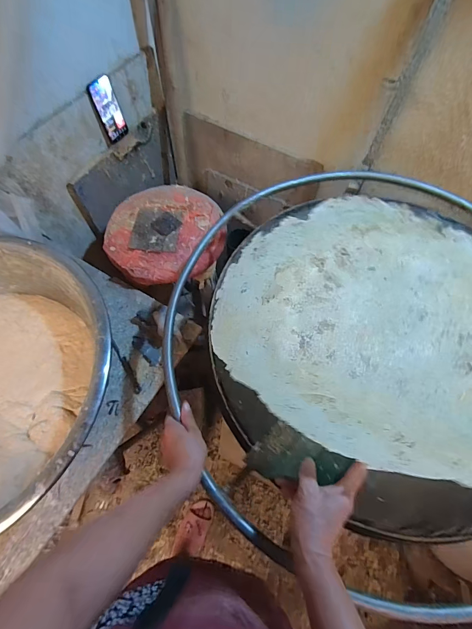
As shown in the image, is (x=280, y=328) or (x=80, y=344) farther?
(x=80, y=344)

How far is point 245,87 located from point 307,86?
19.1cm

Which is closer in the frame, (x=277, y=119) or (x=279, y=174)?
(x=277, y=119)

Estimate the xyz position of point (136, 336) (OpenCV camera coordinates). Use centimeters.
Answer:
(-24.4, 5.3, 80.4)

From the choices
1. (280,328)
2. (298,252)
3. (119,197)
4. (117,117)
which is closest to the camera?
(280,328)

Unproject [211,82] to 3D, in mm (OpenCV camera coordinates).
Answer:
(-73, -691, 979)

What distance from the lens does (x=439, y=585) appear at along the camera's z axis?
84.4 centimetres

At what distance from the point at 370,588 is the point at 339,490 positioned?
784 millimetres

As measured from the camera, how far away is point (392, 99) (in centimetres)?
75.4

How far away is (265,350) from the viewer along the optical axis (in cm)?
56.8

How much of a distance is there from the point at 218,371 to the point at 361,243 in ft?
1.30

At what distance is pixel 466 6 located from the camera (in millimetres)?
607

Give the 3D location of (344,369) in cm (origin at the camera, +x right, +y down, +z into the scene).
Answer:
(18.5, 9.4, 55.8)

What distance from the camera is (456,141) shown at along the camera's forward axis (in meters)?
0.78

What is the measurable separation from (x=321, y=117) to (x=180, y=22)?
17.91 inches

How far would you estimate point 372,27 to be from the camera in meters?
0.70

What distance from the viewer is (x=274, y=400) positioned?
0.47 meters

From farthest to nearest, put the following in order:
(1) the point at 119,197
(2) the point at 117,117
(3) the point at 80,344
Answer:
(1) the point at 119,197, (2) the point at 117,117, (3) the point at 80,344

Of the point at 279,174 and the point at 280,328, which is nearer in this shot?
the point at 280,328

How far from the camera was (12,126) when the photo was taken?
2.422 ft

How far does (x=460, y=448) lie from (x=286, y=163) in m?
0.90

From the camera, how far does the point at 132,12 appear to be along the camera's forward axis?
886mm

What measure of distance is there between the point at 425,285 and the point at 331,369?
262mm
